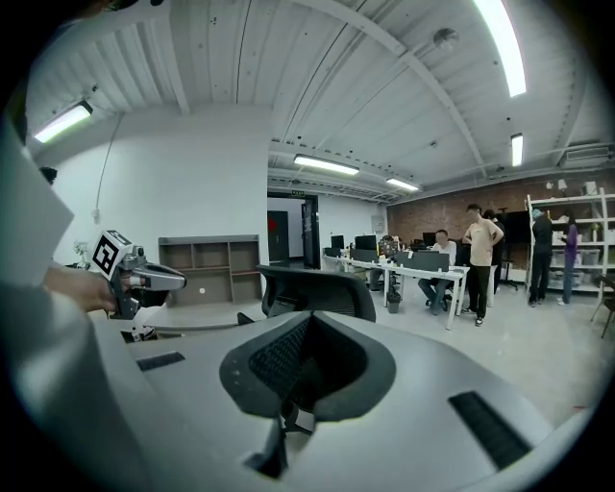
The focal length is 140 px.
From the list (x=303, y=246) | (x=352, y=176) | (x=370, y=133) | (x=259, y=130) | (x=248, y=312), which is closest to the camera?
(x=248, y=312)

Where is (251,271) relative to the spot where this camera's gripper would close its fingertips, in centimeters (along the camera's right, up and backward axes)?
(-52.6, -21.3, -116.7)

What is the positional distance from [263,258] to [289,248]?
345.9 centimetres

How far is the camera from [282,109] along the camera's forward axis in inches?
58.17

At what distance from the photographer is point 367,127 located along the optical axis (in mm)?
1821

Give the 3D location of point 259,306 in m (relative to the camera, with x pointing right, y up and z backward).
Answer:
(-0.421, -0.547, -1.154)

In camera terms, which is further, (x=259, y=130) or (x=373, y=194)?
(x=373, y=194)

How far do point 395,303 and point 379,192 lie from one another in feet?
12.253

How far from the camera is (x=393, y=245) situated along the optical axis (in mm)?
2517

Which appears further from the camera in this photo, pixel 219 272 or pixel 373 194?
pixel 373 194

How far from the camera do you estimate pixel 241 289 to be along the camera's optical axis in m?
1.264

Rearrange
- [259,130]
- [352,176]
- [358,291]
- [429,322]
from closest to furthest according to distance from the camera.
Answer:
1. [358,291]
2. [259,130]
3. [429,322]
4. [352,176]

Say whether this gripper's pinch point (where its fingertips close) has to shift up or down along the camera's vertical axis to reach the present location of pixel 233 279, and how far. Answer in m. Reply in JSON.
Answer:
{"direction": "down", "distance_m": 0.286}

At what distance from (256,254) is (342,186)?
3.938 meters

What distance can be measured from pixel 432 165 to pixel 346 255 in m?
3.179

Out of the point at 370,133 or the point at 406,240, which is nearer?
the point at 370,133

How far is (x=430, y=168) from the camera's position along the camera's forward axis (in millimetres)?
2783

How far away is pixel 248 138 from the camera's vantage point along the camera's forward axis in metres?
1.312

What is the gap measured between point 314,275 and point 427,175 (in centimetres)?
481.4

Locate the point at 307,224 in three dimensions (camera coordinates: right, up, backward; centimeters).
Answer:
(-5.8, 62.1, -482.1)

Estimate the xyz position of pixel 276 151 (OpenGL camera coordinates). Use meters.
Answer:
(-0.555, 1.567, -2.202)

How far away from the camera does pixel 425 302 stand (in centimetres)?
218.0

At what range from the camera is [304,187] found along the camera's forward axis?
13.161 feet

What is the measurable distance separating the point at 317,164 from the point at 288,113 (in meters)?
0.907

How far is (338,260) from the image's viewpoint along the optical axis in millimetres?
3854

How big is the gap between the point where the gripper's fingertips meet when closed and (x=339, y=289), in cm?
23.3

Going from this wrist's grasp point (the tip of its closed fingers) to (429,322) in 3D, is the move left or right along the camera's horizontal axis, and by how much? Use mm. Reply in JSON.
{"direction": "right", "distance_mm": 1739}
